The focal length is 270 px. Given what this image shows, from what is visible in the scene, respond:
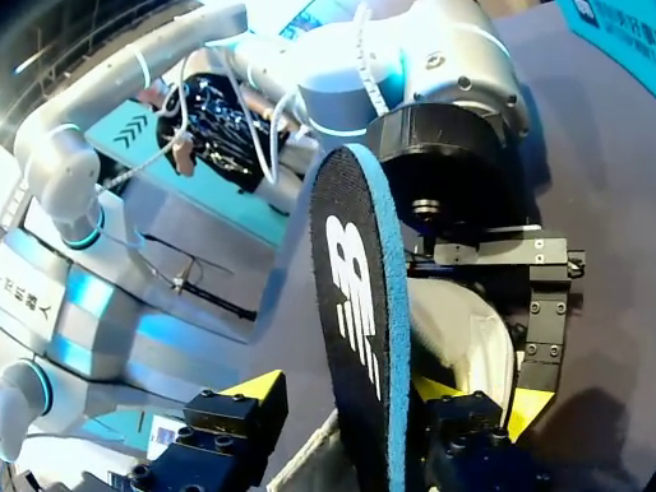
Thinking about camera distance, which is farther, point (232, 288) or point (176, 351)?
point (232, 288)

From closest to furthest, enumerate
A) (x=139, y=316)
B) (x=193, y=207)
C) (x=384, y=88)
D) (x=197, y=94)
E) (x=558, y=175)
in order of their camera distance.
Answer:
1. (x=558, y=175)
2. (x=384, y=88)
3. (x=139, y=316)
4. (x=197, y=94)
5. (x=193, y=207)

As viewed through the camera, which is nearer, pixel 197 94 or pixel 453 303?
pixel 453 303

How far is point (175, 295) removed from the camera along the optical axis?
2.245 ft

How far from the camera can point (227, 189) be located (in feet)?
7.777

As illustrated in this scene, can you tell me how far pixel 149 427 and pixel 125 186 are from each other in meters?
1.849

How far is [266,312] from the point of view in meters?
0.434

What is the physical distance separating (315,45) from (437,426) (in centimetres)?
27.5

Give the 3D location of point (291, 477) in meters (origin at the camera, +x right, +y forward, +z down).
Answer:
(-0.019, 0.087, 0.103)

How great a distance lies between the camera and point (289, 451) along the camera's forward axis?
234 millimetres

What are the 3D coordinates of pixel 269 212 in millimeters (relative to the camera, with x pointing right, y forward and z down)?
(-574, 2610, -340)

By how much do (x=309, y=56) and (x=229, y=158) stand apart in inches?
42.94

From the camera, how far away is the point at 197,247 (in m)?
2.100

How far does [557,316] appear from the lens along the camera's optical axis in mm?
89

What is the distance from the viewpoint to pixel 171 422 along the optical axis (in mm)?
1193

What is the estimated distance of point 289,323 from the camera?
1.193 ft

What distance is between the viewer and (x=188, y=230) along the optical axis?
2073 mm

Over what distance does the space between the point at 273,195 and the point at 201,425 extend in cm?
125.4

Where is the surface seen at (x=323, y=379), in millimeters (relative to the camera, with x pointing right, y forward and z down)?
(-6, 257, 139)

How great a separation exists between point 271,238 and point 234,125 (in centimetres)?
151.4

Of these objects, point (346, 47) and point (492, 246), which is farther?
point (346, 47)

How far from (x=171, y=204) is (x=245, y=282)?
0.973m

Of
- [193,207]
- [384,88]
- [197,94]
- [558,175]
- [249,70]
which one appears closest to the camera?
[558,175]
